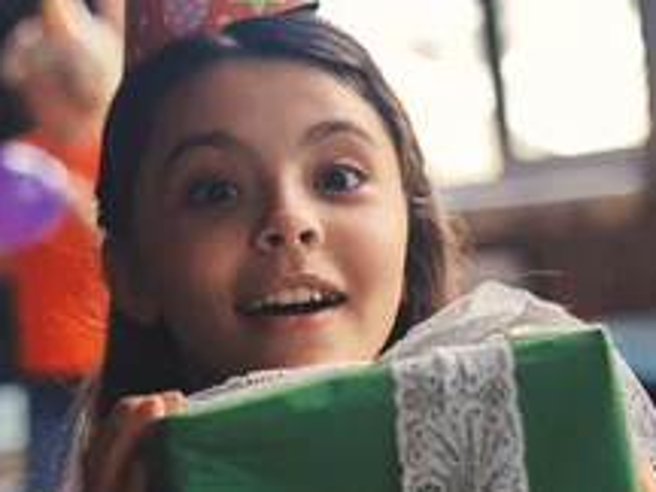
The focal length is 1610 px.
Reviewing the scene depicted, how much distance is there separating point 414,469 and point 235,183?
237 millimetres

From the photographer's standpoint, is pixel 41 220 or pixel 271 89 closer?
pixel 271 89

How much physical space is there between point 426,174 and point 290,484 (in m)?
0.36

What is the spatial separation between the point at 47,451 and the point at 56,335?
0.21m

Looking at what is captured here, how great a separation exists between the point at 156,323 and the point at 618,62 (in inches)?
139

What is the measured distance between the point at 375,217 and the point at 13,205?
199 centimetres

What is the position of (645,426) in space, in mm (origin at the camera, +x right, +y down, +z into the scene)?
(159, 91, 805)

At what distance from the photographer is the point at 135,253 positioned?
0.91m

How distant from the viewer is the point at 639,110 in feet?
14.0

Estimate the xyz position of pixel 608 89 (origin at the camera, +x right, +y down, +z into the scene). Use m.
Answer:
(0.75, -0.42, 4.38)

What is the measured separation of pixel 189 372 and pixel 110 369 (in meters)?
0.08

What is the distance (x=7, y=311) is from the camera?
6.03m

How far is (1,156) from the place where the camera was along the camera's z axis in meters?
2.79

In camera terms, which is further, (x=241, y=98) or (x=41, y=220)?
(x=41, y=220)

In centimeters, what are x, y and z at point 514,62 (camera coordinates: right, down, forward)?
(53, -52, 464)

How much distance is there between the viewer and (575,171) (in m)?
4.52

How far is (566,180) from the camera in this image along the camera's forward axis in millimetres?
4464

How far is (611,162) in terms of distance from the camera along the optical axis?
175 inches

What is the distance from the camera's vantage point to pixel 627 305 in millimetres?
4138

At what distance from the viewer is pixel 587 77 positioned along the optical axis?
14.6ft
